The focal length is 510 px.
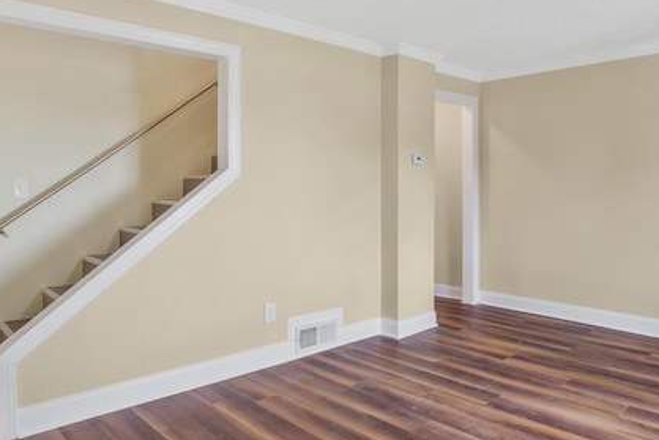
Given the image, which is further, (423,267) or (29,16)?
(423,267)

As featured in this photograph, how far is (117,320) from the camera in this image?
3009mm

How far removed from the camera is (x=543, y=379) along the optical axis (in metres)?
3.43

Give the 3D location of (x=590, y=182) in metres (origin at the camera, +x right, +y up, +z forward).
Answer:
(2.40, 0.35, 4.59)

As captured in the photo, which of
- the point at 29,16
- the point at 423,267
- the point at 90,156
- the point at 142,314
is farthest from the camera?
the point at 423,267

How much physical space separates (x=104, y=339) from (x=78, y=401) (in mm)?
330

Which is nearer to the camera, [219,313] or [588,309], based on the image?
[219,313]

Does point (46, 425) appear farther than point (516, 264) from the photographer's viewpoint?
No

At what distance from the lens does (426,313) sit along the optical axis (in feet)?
15.2

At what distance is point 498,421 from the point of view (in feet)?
9.30

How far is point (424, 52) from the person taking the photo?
4.35 meters

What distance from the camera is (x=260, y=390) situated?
333 cm

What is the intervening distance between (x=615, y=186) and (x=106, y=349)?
417 centimetres

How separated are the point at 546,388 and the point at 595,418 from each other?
44 centimetres

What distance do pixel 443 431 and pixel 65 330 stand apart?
207 centimetres

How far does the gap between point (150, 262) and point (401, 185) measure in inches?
83.4

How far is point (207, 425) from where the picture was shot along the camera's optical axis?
287cm

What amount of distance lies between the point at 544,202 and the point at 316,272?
247cm

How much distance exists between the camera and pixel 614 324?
4529mm

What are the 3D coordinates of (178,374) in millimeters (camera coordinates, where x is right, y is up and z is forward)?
(-918, -938, 3284)

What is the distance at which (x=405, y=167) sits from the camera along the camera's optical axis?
170 inches

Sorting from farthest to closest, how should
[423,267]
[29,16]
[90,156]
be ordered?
[423,267] > [90,156] > [29,16]

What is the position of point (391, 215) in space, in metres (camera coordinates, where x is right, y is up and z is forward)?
(0.54, 0.05, 4.35)
